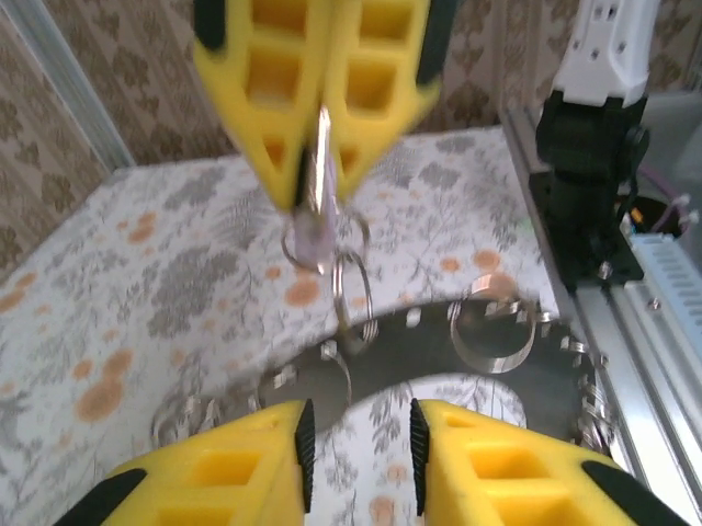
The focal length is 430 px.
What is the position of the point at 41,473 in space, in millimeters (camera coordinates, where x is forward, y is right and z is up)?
(359, -266, -179)

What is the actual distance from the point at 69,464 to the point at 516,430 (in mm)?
421

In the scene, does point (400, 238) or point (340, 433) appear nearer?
point (340, 433)

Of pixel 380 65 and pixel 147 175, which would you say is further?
pixel 147 175

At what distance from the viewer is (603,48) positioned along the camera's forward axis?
1.104ft

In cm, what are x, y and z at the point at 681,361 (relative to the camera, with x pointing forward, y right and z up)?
(33.2, 25.7, -7.7)

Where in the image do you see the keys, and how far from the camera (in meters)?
[320, 164], 0.087 meters

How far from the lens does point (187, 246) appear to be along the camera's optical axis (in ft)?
1.886

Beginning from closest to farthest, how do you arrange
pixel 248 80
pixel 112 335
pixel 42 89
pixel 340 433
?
pixel 248 80
pixel 340 433
pixel 112 335
pixel 42 89

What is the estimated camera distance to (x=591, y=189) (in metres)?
0.408

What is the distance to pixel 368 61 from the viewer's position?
0.086m

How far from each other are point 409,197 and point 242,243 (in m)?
0.227

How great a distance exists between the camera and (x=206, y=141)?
0.812 m

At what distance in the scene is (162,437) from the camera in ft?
1.196

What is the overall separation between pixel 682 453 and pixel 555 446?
306 millimetres

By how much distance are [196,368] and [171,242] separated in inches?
9.42

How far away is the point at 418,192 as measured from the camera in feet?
1.874

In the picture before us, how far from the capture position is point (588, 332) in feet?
1.207
